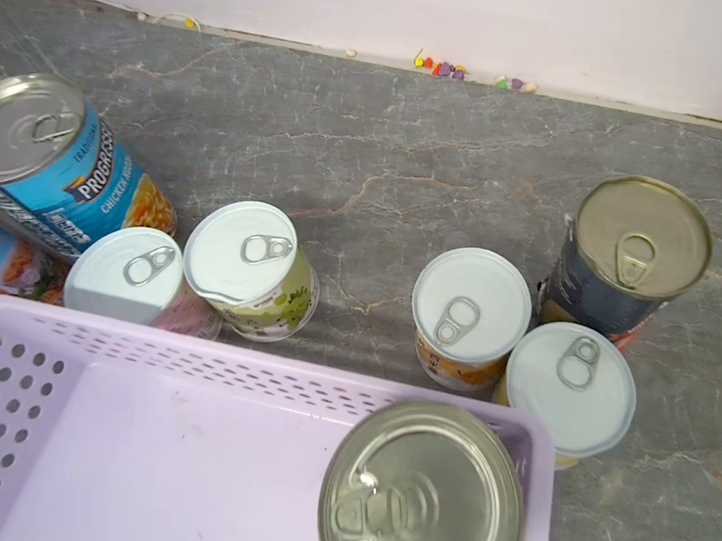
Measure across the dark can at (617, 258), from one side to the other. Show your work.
Real span ≈ 6.7 cm
Edge pixels: (566, 236), (687, 288)
Span in pixels = √((687 - 566)² + (288 - 236)²) = 132 px
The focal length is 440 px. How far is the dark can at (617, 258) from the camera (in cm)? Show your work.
Distance = focal length · real span / span in pixels = 440 · 6.7 / 132 = 22.3 cm
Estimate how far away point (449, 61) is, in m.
0.434
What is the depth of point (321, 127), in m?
0.414
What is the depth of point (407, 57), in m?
0.444
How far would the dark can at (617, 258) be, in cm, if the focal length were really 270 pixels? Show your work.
Distance = focal length · real span / span in pixels = 270 · 6.7 / 132 = 13.7 cm
